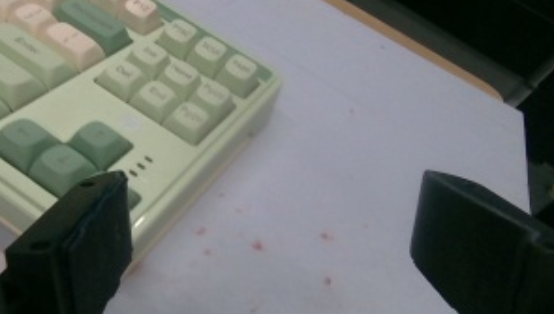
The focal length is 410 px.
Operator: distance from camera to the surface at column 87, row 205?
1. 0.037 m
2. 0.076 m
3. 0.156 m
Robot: 2. 0.076 m
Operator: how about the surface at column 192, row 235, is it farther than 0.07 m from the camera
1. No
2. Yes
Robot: 2. Yes
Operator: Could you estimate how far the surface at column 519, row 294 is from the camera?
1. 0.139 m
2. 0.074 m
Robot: 2. 0.074 m
